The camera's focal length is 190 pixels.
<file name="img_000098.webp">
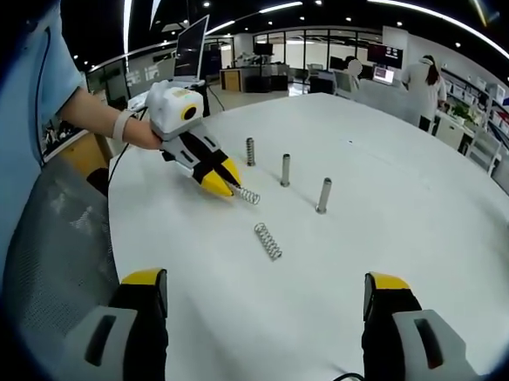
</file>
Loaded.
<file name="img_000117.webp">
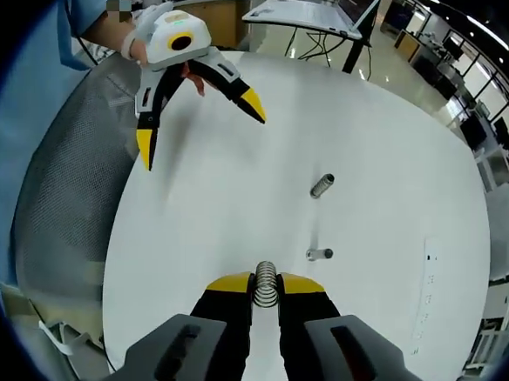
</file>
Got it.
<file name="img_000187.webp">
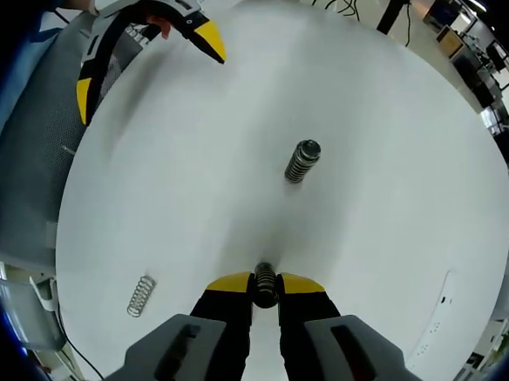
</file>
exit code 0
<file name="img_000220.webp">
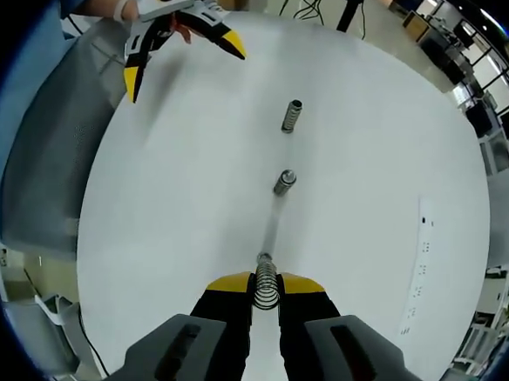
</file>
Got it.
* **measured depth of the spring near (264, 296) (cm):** 9.8
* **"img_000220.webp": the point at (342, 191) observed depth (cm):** 22.5
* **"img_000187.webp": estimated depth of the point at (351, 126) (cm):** 16.6
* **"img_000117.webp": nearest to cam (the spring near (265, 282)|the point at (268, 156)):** spring near (265, 282)
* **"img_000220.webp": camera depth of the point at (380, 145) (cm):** 24.5
